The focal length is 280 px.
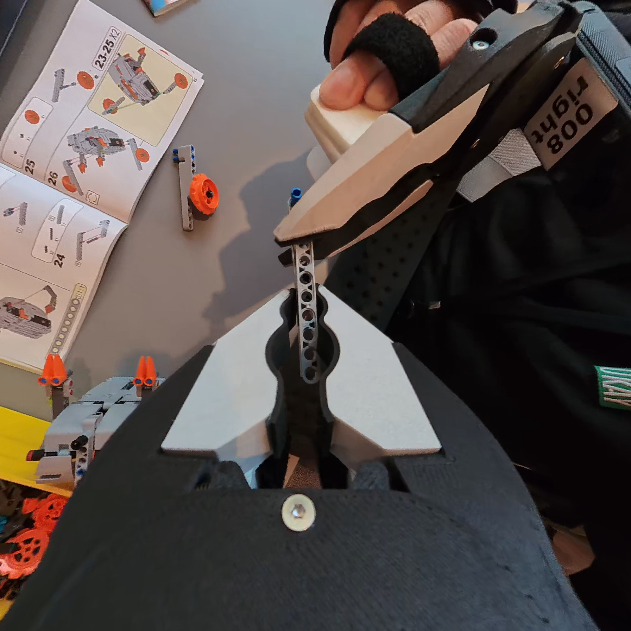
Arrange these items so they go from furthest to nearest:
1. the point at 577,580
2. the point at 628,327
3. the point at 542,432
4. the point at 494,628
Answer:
the point at 577,580, the point at 542,432, the point at 628,327, the point at 494,628

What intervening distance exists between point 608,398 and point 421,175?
0.237 meters

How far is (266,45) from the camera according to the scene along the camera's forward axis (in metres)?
0.324

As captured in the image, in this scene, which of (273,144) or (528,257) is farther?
(273,144)

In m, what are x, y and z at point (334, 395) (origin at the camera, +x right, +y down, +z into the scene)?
(0.005, 0.022, 0.077)

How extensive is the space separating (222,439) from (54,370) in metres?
0.229

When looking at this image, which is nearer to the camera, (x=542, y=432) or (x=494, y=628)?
(x=494, y=628)

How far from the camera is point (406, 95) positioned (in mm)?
118

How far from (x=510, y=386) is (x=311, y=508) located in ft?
1.008

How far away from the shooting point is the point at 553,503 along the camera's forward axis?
0.367m

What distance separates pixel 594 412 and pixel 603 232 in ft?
0.564

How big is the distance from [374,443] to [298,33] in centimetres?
45.0

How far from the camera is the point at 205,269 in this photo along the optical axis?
327 millimetres

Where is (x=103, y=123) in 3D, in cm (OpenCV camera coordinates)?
(-21.8, -19.7, 28.4)

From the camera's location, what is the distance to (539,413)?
0.880ft

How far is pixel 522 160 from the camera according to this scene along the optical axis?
0.537m

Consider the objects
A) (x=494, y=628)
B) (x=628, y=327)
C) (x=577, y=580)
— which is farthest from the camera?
(x=577, y=580)

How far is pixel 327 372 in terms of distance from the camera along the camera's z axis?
0.085m

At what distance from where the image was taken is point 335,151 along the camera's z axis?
0.404ft

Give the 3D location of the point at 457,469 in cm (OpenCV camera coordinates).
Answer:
(3.0, 3.3, 6.1)

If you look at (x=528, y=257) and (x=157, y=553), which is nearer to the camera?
(x=157, y=553)

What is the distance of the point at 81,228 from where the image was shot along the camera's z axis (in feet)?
0.905

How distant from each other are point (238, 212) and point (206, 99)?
12.5 centimetres
